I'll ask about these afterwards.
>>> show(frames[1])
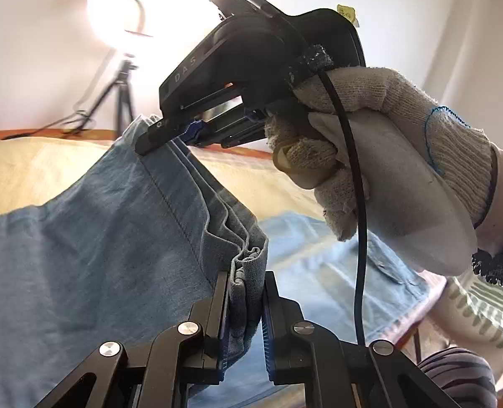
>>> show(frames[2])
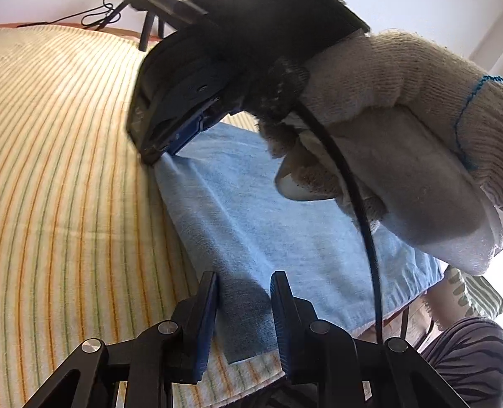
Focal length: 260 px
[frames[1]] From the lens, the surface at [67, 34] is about 38 centimetres away.
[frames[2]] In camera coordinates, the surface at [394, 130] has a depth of 8 centimetres.
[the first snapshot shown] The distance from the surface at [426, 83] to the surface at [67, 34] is 158 centimetres.
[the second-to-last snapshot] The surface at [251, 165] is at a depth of 70 centimetres.
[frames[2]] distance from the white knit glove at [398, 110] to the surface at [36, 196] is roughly 20 centimetres
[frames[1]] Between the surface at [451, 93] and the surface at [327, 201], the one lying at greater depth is the surface at [451, 93].
